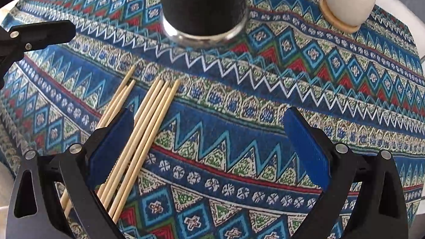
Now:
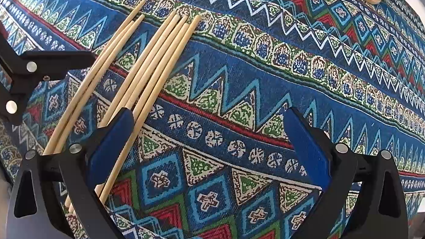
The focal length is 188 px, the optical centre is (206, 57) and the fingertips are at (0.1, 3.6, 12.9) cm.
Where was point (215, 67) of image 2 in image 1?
[193, 123]
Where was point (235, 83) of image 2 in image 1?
[209, 135]
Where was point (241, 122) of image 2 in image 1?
[215, 165]
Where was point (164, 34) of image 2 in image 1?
[152, 97]
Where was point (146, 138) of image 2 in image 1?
[143, 178]
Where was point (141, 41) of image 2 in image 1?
[134, 103]
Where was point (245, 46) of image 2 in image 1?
[217, 104]
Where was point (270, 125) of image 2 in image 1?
[239, 167]
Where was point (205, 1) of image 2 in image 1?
[184, 66]
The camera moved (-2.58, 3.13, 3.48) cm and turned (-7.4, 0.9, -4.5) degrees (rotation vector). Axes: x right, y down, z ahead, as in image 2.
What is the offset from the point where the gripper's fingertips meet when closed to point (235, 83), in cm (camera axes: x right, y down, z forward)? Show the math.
Match in image 1: (209, 135)
Lens distortion: small
Without the rotation = (209, 135) rotated by (7.4, -0.9, 4.5) degrees = (201, 108)
Disparity in x = 201 - 235 = -34 px
Pixels from centre = 201 - 206 = -5 px
Depth = (focal length × move right - pixels from centre × move ahead) / disparity = (188 × (-2.58) - (-5) × 3.48) / (-34) = (-485.04 - (-17.4)) / (-34) = -467.64 / (-34) = 13.8 cm
Right of the camera = (x - centre x) × depth / focal length = (235 - 206) × 13.8 / 188 = 2.1 cm
Down from the camera = (y - centre y) × depth / focal length = (83 - 57) × 13.8 / 188 = 1.9 cm
From the fingertips = (right, down, depth) - fingertips = (2.1, 1.9, 13.8) - (0.1, 3.6, 12.9) = (2.0, -1.7, 0.9) cm
Between the fingers? maybe
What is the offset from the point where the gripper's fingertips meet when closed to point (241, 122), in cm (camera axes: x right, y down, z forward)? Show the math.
Match in image 1: (215, 165)
Lens distortion: too large to triangulate
Depth ≈ 12.2 cm
Right of the camera ≈ 2.5 cm
Down from the camera ≈ 4.5 cm
From the fingertips = (right, down, depth) - fingertips = (2.5, 4.5, 12.2) - (0.1, 3.6, 12.9) = (2.4, 0.9, -0.7) cm
Between the fingers? maybe
